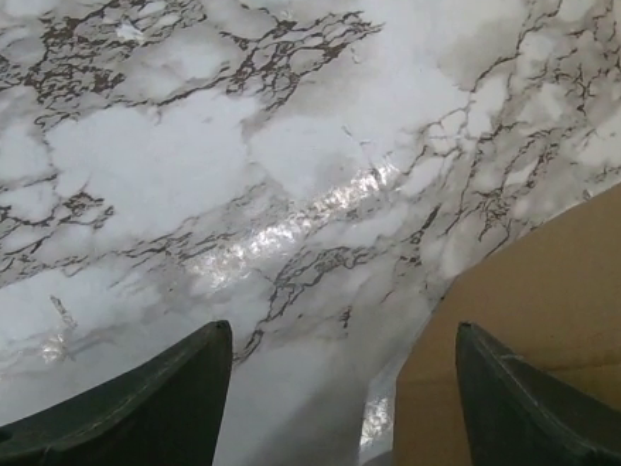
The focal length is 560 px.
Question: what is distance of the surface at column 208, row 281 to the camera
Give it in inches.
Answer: 6.8

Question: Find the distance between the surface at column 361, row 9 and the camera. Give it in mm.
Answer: 217

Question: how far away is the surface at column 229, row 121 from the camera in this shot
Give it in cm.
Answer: 18.7

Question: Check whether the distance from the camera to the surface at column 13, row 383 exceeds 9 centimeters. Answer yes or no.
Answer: yes

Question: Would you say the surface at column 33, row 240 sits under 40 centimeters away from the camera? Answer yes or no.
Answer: yes

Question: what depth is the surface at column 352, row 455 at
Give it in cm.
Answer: 17.5

